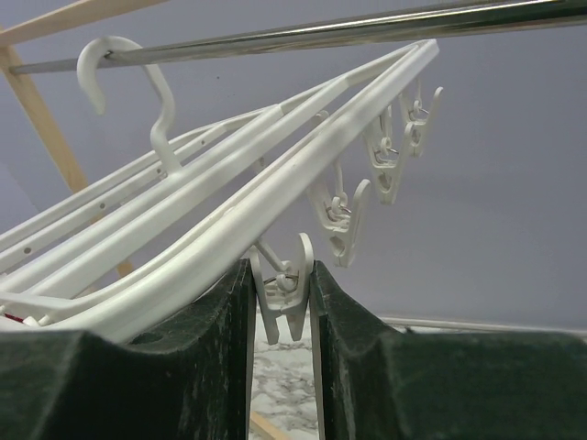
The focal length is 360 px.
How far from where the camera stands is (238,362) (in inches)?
3.82

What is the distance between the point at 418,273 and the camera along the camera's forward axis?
63.5 cm

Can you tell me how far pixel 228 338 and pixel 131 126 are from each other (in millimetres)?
623

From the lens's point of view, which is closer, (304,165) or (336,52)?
(304,165)

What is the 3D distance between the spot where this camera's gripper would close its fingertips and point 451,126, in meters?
0.419

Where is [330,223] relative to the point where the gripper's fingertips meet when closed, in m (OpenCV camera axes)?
(0.024, -0.019, 0.041)

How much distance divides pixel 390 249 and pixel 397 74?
43.2 centimetres

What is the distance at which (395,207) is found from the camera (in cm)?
57.0

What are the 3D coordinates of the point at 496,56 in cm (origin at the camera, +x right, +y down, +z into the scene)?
(23.6, -19.6, 41.9)

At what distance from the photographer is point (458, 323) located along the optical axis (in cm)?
67.0

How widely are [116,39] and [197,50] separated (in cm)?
9.1

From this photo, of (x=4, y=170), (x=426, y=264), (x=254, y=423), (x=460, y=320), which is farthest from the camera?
(x=4, y=170)

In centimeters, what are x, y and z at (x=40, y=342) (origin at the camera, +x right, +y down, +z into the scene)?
(-2.4, 1.1, 3.3)

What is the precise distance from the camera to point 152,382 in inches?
1.87

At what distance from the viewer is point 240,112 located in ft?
1.746

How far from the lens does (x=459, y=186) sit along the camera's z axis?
1.715ft

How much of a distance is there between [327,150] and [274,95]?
1.241 ft

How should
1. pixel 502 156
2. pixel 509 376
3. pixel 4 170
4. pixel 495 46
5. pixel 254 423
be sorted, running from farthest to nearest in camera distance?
pixel 4 170, pixel 254 423, pixel 502 156, pixel 495 46, pixel 509 376

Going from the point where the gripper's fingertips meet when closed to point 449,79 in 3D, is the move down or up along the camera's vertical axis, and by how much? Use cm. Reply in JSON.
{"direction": "up", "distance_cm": 19.9}

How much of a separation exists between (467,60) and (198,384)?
1.593 ft

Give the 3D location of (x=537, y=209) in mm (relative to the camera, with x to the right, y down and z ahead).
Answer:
(348, -19, 512)

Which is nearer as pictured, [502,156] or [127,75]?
[502,156]

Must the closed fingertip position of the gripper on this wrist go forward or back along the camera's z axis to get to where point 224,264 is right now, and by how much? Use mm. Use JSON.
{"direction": "back", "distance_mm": 38}

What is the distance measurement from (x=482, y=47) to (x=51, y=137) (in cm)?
54.9

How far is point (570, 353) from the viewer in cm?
3.2

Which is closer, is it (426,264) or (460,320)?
(426,264)

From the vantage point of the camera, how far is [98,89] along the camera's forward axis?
0.246m
